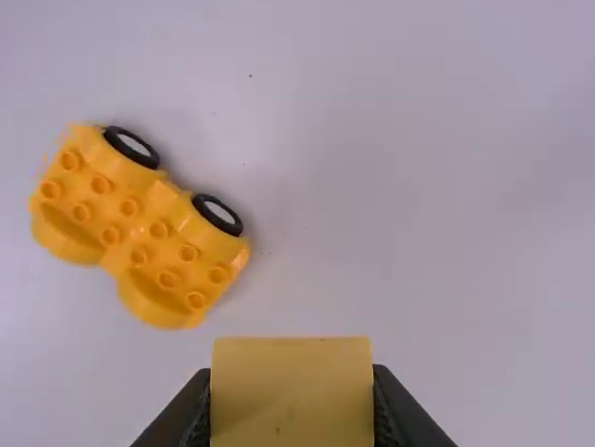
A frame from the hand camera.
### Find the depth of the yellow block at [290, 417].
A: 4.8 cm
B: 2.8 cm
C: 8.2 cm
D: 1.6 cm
C

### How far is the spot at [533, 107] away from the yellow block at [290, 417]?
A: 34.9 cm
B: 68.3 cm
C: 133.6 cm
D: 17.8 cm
D

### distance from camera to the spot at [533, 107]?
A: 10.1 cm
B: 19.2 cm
B

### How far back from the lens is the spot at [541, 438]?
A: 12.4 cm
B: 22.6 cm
B

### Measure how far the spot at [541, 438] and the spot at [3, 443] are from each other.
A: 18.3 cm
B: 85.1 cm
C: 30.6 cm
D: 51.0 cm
C

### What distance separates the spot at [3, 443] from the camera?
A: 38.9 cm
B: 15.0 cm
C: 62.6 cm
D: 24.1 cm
D

